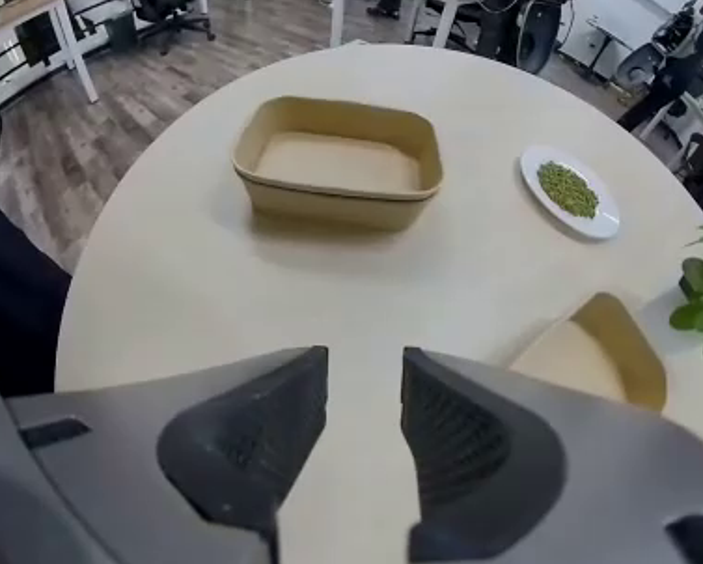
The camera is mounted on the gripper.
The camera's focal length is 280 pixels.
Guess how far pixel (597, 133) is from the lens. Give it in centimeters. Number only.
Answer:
38.1
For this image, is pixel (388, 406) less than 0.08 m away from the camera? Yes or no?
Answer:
No.
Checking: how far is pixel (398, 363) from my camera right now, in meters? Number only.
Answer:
0.199
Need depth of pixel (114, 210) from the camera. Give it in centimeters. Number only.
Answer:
21.9
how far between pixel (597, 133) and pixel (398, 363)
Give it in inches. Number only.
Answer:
23.0
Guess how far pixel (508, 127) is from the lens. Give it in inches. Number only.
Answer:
13.3
